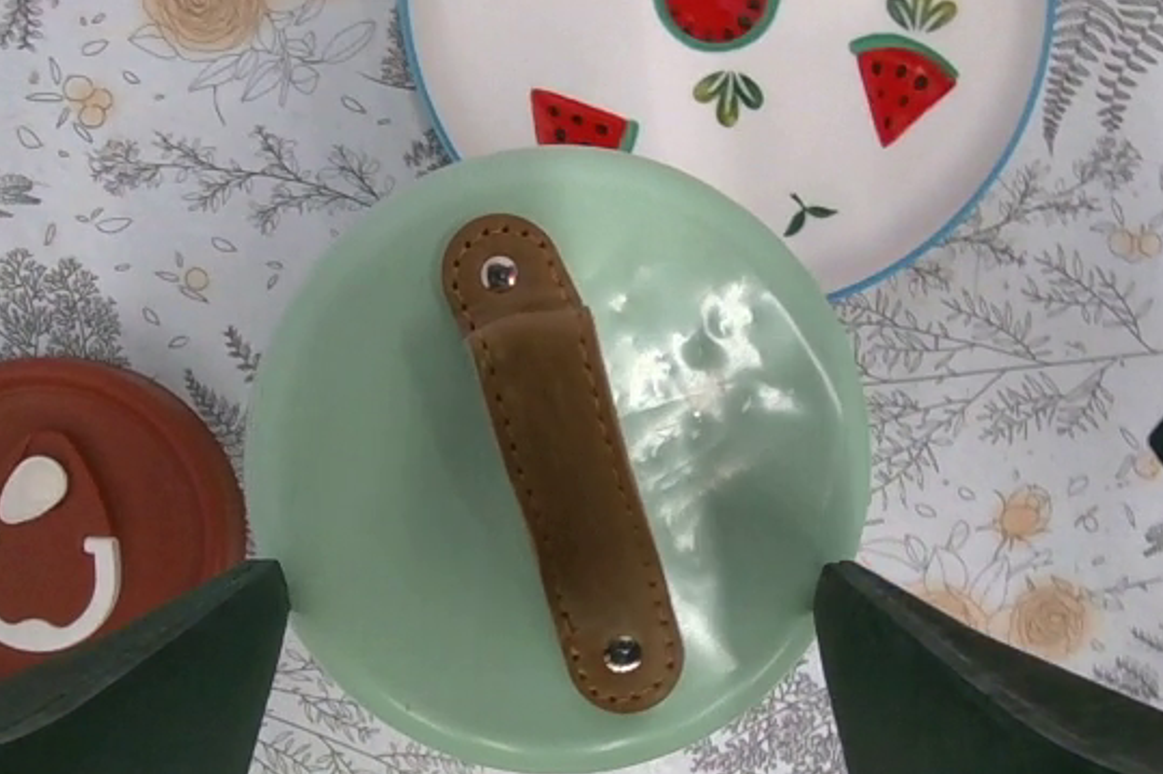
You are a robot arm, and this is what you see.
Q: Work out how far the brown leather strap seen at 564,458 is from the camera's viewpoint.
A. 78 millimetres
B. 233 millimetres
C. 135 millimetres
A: C. 135 millimetres
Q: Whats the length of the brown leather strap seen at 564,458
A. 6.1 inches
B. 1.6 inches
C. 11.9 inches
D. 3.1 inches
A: D. 3.1 inches
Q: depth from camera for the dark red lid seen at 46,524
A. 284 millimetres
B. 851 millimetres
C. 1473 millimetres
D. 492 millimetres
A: A. 284 millimetres
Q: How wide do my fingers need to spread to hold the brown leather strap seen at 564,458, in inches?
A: 0.7 inches
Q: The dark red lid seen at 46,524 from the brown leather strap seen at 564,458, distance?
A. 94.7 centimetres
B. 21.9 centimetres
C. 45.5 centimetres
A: B. 21.9 centimetres
